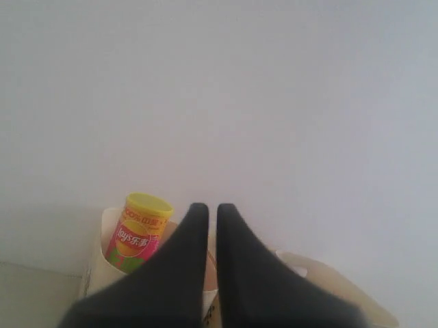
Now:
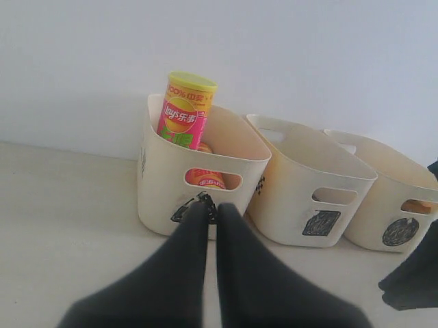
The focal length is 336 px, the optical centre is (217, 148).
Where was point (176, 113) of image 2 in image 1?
[128, 236]
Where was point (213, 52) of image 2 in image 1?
[174, 172]
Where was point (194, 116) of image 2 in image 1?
[147, 240]
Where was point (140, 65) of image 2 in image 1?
[101, 179]
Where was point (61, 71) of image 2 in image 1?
[19, 181]
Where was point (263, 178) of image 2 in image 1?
[213, 307]
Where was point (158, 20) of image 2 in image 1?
[125, 141]
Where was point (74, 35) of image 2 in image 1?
[40, 149]
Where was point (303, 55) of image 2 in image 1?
[257, 181]
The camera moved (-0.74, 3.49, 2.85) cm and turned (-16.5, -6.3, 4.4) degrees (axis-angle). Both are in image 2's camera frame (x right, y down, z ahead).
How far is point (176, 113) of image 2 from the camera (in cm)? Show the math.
In image 1: (128, 236)
Lens distortion: small
Corrected for the turn = (128, 236) rotated by (16.5, 6.3, -4.4) degrees = (172, 141)
Disparity in y = 141 - 113 = 28 px
Pixels from centre = 141 - 148 = -7 px
Depth = (focal length · move down - pixels from centre · move ahead) / disparity = (336 · 3.49 - (-7) · 2.85) / 28 = (1172.64 - (-19.95)) / 28 = 1192.59 / 28 = 42.6 cm
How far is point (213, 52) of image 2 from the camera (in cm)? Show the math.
In image 1: (174, 172)
Lens distortion: small
Corrected for the turn = (174, 172) rotated by (16.5, 6.3, -4.4) degrees = (209, 76)
Disparity in y = 76 - 52 = 24 px
Pixels from centre = 76 - 148 = -72 px
Depth = (focal length · move down - pixels from centre · move ahead) / disparity = (336 · 3.49 - (-72) · 2.85) / 24 = (1172.64 - (-205.2)) / 24 = 1377.84 / 24 = 57.4 cm
